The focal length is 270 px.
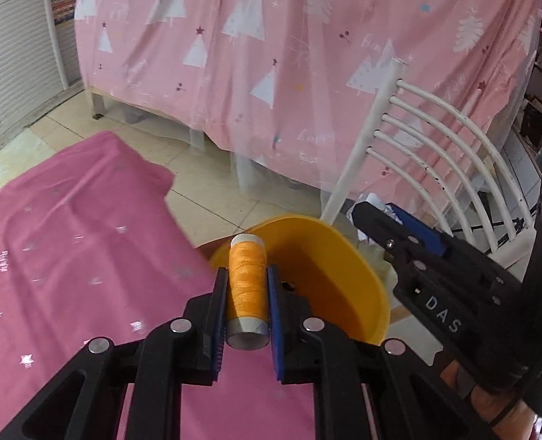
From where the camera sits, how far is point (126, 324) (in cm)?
15.5

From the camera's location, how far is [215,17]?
30.39 inches

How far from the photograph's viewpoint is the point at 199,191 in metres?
1.193

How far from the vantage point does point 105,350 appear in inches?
2.34

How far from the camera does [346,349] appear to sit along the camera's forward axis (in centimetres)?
7.0

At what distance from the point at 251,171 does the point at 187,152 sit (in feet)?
1.444

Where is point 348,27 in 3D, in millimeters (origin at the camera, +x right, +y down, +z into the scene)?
(281, -650, 706)

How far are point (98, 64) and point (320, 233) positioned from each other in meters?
1.475

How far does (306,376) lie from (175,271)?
14.5 centimetres

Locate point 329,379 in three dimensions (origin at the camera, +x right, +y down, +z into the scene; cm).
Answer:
(1.6, 4.1, 5.9)

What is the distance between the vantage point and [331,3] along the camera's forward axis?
64.8 cm

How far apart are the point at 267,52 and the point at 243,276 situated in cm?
89.5

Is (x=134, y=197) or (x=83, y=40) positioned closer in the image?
(x=134, y=197)

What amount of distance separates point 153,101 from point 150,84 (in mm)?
83

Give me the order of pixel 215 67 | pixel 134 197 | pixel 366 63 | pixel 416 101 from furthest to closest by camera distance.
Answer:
pixel 215 67 → pixel 366 63 → pixel 416 101 → pixel 134 197

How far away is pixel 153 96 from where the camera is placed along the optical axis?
1061mm

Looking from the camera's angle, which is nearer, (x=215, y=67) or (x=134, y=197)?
(x=134, y=197)

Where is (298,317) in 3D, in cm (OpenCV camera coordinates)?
(1.0, 3.4, 8.9)

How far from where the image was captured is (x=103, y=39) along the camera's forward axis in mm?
919

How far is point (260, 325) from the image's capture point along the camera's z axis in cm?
9.5

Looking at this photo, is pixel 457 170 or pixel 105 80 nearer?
pixel 457 170

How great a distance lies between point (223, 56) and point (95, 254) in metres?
0.942

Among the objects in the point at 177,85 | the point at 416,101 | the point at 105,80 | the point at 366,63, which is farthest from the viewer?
the point at 105,80
